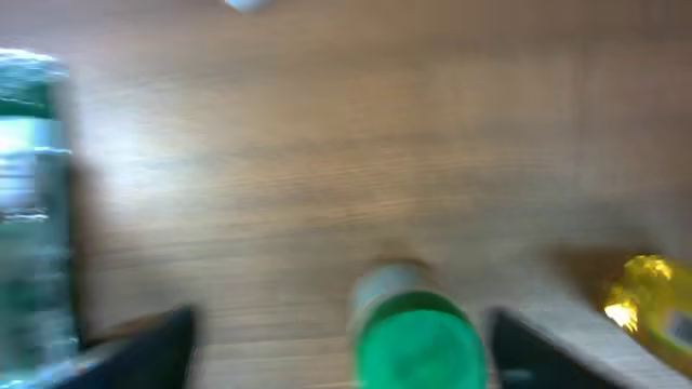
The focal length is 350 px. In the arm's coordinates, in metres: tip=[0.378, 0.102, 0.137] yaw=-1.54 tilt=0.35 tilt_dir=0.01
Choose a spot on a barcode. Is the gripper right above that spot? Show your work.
Barcode: at (681, 322)
Going straight down, the gripper lands at: (342, 227)
Gap right in the picture ≈ 0.185 m
Gap up in the picture ≈ -0.042 m
Picture right, in the arm's axes = (cos(yaw), sin(yaw)) = (cos(-1.54), sin(-1.54)) = (0.031, -1.000)
Picture up, in the arm's axes = (-sin(yaw), cos(yaw)) = (1.000, 0.031)
Move = gap right × picture right + gap up × picture up = 0.185 × (0.031, -1.000) + (-0.042) × (1.000, 0.031) = (-0.036, -0.186) m
Goal = tip + move = (0.378, 0.102) + (-0.036, -0.186) = (0.342, -0.084) m
Length of the move = √((-0.036)² + (-0.186)²) = 0.189 m
Lined up (within 0.02 m)? 0.189 ≥ 0.02, so no
